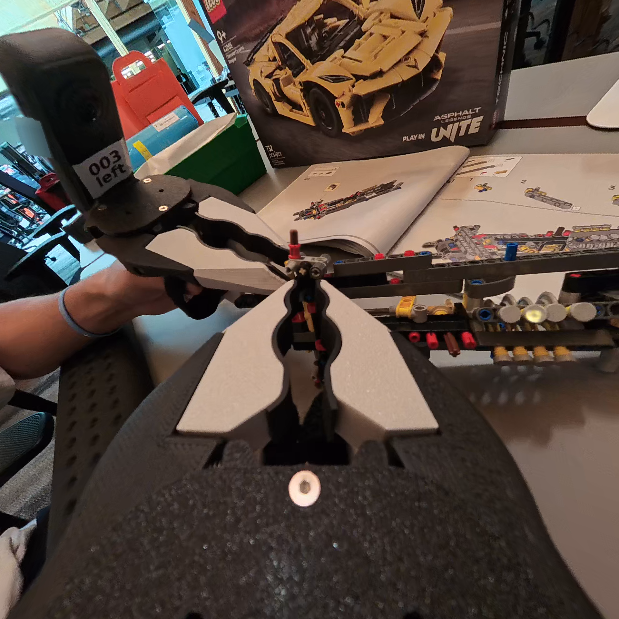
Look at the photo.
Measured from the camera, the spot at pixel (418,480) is 0.051 m away.
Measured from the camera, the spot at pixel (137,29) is 4.462 m away.
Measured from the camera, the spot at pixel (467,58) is 0.264 m away.
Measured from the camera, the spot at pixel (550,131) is 0.283 m away.
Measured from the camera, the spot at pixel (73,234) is 0.720 m away.
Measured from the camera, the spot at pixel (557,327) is 0.125 m away.
